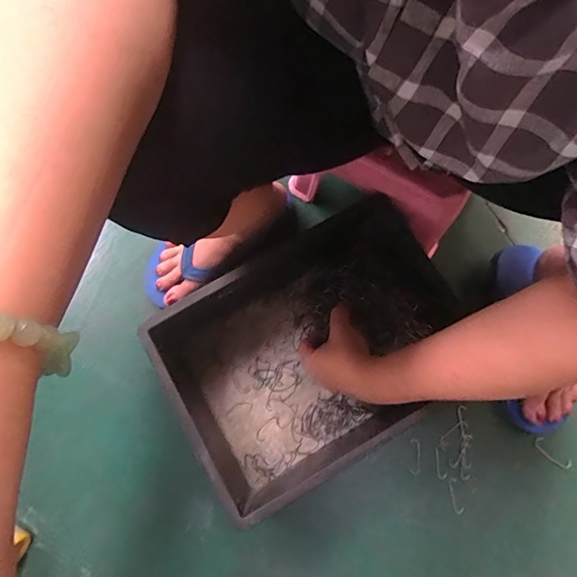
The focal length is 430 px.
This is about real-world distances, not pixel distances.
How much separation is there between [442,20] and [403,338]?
333 millimetres

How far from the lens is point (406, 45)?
0.224 metres

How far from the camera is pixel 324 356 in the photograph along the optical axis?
44.5cm

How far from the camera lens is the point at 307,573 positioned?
0.537 m

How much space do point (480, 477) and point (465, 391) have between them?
28.6cm

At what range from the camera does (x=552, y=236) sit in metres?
0.619

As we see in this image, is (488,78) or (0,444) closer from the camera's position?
(0,444)

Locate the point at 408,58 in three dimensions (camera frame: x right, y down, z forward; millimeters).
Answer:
(64, -122, 229)

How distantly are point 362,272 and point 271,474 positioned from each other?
0.283 metres

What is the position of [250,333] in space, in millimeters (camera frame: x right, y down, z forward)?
(-54, 63, 599)

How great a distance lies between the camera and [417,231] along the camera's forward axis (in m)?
0.548

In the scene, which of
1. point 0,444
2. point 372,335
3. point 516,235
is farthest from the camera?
point 516,235

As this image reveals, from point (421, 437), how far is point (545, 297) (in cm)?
31.5

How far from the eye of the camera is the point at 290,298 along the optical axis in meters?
0.609

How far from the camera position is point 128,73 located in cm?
16.6

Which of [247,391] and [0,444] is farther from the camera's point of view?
[247,391]

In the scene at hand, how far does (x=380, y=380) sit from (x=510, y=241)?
384 mm

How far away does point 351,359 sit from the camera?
16.49 inches

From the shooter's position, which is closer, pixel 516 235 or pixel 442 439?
pixel 442 439

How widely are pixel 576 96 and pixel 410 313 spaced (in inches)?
12.93

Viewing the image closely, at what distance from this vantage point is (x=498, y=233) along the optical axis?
0.651 metres

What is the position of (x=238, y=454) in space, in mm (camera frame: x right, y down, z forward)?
(-65, 215, 558)

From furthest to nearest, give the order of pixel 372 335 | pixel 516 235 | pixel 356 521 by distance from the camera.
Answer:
pixel 516 235 > pixel 356 521 > pixel 372 335
